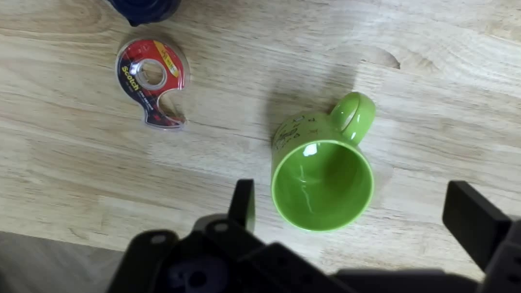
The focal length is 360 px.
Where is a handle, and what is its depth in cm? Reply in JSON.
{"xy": [353, 114], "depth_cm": 29.4}
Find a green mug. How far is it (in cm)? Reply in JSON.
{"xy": [323, 176], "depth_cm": 38.3}
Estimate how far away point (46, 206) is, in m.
0.399
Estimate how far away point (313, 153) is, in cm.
37.9
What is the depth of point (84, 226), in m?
0.410
